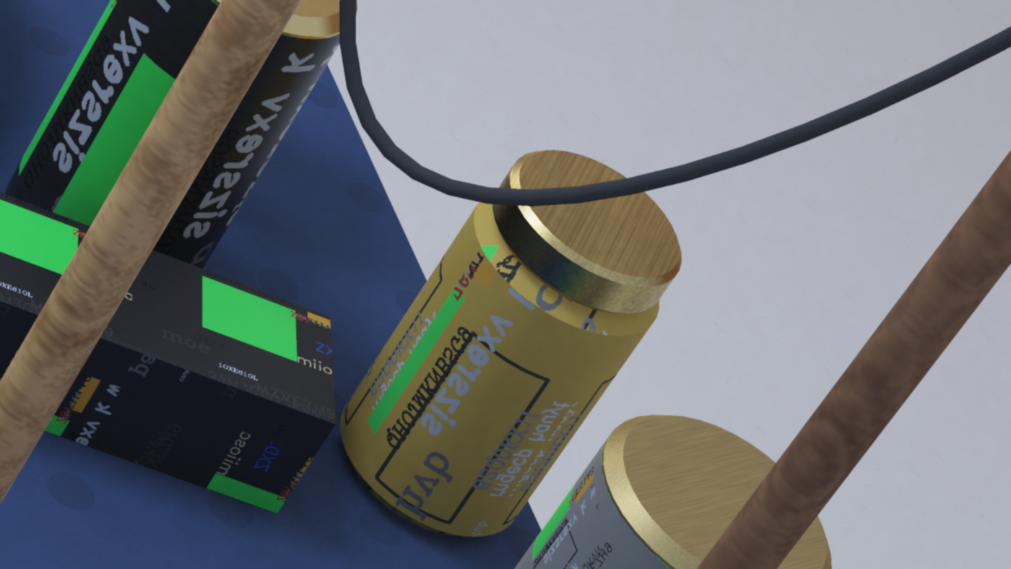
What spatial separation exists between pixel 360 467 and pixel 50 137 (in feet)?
0.455

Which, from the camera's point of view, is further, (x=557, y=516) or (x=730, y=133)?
(x=730, y=133)

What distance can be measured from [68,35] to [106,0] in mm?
33

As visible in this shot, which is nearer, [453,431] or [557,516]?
[557,516]

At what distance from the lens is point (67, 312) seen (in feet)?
3.000

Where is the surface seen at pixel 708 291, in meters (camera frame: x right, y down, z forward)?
(0.143, 0.005, 2.593)

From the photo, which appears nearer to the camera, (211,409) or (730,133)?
(211,409)

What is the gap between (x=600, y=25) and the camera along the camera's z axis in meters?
2.804

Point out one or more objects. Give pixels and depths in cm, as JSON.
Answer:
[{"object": "jar", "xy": [508, 349], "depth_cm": 109.5}]

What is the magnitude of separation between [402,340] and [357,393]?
1.20 inches

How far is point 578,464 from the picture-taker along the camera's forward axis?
2.353m

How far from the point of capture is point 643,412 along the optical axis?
7.990 ft

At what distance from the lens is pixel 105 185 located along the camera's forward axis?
111.5 centimetres

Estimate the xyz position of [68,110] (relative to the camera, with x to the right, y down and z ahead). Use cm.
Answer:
(-13.3, -5.3, 112.1)

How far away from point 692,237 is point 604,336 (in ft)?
5.079

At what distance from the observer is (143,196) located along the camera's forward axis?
89.3 centimetres

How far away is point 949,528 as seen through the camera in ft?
8.261

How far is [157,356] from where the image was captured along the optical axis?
42.09 inches
